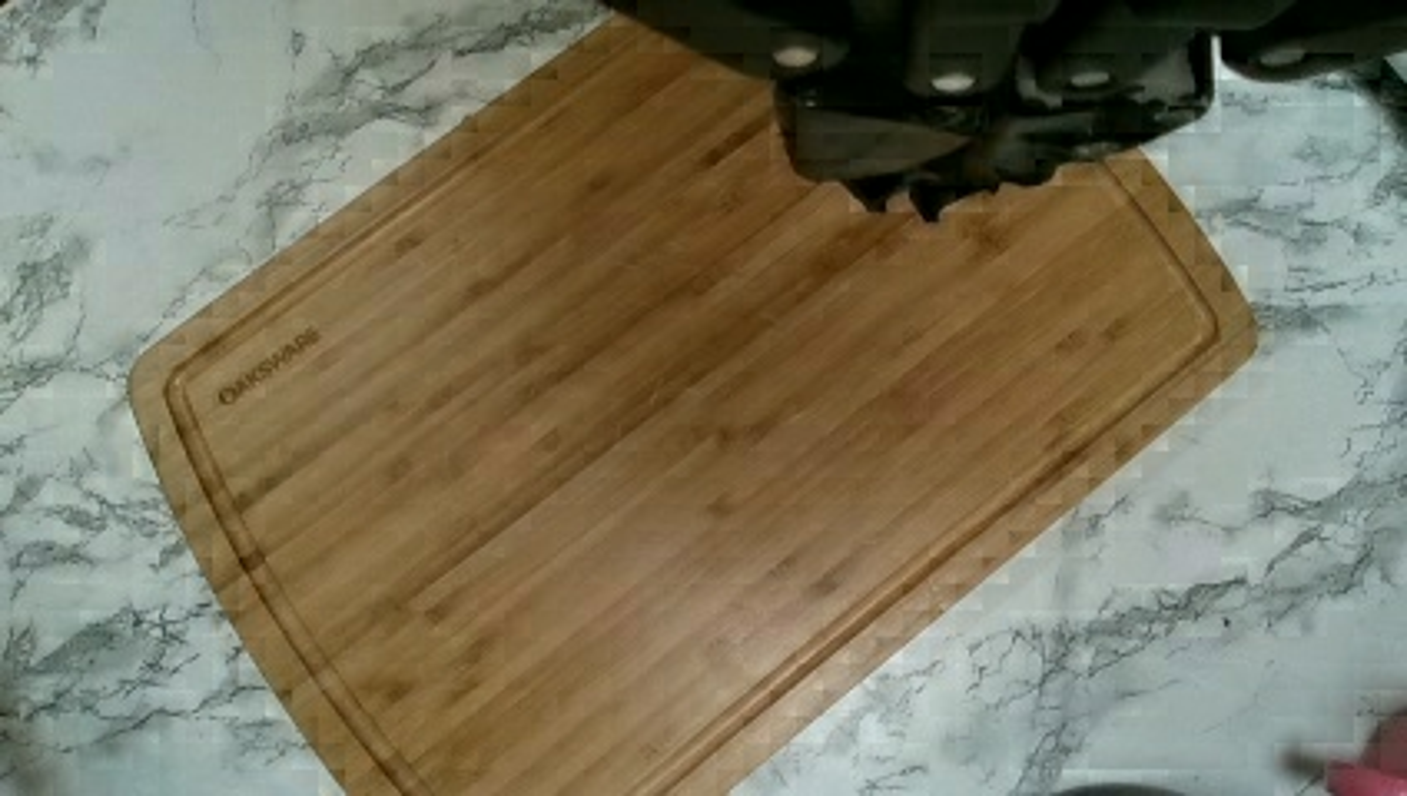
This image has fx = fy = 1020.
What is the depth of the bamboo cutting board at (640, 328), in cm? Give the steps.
Real span ~ 29.4 cm
Edge pixels: (484, 111), (881, 663)
Apparent span = sqrt((881 - 484)**2 + (663 - 111)**2) = 680 px
Distance from the camera = focal length * real span / apparent span = 1020 * 29.4 / 680 = 44.1 cm
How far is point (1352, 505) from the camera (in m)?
0.421
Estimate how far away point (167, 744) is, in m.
0.410
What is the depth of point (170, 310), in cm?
46.1
